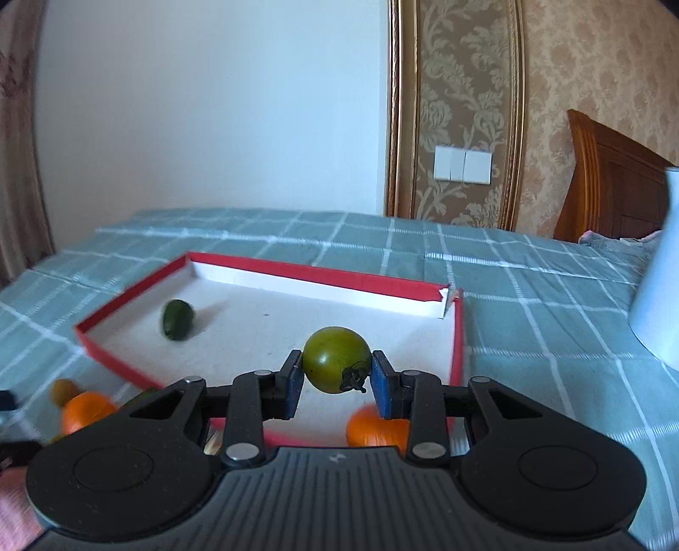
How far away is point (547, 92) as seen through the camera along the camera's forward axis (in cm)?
70.5

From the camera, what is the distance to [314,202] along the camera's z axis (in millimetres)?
890

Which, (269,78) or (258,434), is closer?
(258,434)

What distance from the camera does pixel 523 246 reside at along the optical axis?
0.489 meters

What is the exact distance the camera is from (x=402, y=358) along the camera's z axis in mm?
253

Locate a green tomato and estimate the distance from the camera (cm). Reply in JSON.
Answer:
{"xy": [335, 360], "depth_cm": 12.6}

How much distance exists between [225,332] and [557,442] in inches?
10.89

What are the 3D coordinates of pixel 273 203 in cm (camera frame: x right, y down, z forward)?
(-18.4, -22.9, 88.4)

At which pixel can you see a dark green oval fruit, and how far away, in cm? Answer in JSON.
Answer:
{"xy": [178, 320], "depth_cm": 26.0}

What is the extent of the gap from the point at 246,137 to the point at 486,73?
27.16 inches

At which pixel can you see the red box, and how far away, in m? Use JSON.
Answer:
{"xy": [318, 274], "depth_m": 0.327}

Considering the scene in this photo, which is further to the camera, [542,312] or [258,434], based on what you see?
[542,312]

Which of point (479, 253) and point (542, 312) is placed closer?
point (542, 312)

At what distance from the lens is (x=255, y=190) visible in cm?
86.4

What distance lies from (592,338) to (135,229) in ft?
2.584

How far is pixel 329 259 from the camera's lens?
17.05 inches

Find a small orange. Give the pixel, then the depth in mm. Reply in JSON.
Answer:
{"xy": [374, 428], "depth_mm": 158}

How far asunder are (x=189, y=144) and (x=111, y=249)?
0.457 m

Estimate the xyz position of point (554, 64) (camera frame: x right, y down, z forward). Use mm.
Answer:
(704, -707, 657)

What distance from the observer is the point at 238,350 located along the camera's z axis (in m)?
0.260

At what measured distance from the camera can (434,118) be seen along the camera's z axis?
0.710m
